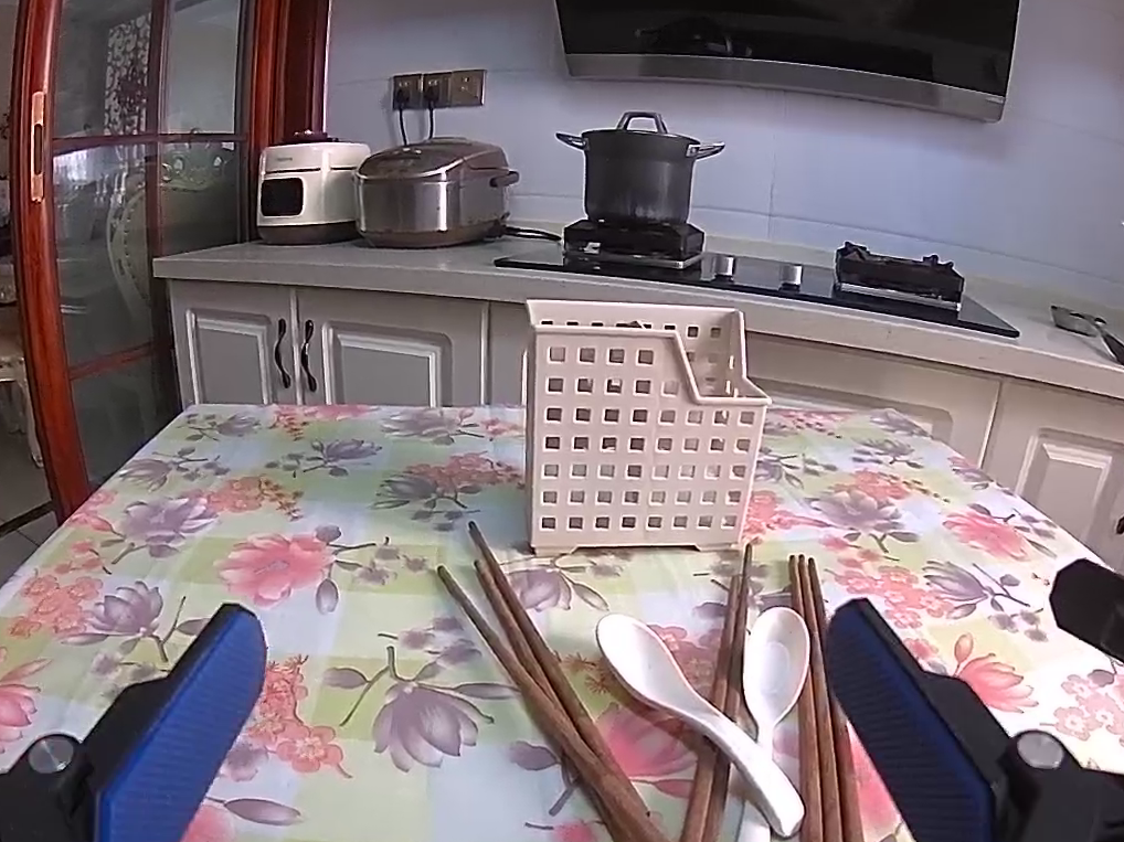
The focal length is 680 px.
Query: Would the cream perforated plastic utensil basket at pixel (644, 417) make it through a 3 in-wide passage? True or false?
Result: false
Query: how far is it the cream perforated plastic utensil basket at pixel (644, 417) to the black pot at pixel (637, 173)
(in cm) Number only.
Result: 79.3
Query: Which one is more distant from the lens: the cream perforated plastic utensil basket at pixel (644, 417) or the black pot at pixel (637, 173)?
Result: black pot
